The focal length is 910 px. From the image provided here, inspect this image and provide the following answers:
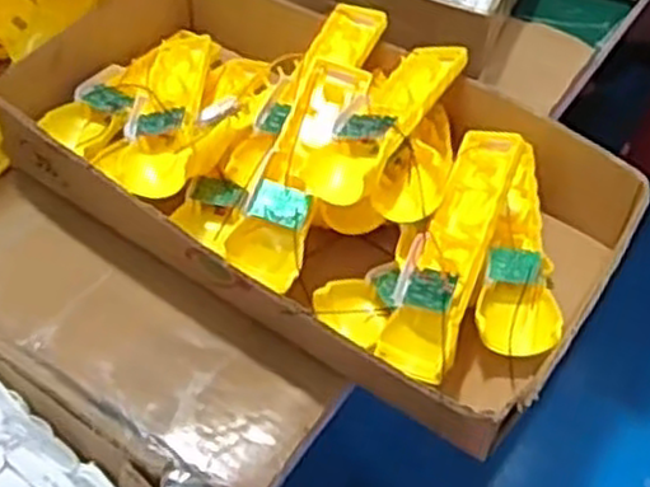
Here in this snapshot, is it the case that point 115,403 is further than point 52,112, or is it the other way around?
point 52,112

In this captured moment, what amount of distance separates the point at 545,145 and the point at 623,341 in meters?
0.95

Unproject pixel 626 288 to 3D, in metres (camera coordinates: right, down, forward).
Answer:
(0.518, 0.076, 1.558)

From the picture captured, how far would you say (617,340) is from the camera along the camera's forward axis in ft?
4.92

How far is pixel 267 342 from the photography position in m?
0.57

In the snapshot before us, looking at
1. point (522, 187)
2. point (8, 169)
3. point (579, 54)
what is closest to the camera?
point (522, 187)

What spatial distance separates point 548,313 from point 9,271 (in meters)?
0.36

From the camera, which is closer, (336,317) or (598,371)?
(336,317)

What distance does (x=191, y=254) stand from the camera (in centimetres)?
57.7

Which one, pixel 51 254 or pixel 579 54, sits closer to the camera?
pixel 51 254

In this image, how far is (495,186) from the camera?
570mm

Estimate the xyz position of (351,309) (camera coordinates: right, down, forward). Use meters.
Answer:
(0.017, 0.043, 0.594)

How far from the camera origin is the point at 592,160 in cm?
62.2

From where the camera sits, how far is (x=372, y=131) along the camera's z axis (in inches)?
22.66

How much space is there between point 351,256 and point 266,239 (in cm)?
8.7

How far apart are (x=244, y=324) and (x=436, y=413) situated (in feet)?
0.46

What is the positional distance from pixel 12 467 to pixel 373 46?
0.38m

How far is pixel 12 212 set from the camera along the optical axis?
0.66 meters

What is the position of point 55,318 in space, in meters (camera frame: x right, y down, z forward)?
(-0.178, 0.050, 0.604)

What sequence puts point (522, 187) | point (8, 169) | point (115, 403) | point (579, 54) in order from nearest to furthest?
point (115, 403)
point (522, 187)
point (8, 169)
point (579, 54)

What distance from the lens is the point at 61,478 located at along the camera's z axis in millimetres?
498

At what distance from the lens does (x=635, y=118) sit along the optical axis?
1.63m

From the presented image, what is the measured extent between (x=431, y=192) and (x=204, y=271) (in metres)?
0.15
